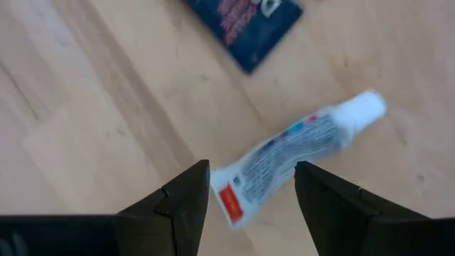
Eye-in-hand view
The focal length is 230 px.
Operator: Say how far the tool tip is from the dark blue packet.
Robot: 3.0 in
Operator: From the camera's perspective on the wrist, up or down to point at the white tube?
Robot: down
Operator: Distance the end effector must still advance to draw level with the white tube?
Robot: 0.3 in
